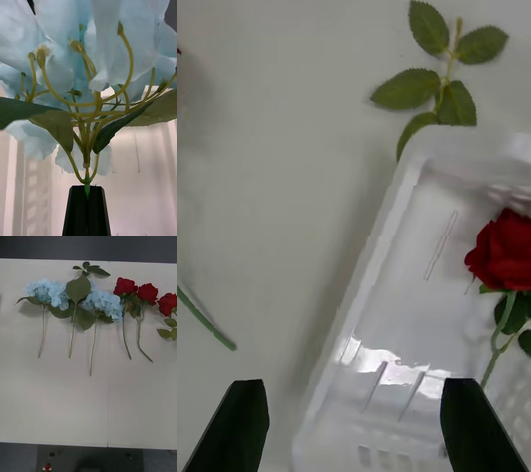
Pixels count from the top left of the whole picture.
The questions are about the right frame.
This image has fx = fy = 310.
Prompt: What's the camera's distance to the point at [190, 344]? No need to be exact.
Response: It's 31 cm away.

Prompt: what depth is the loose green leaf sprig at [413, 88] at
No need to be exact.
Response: It's about 27 cm away.

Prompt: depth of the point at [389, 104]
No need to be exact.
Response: 27 cm from the camera.

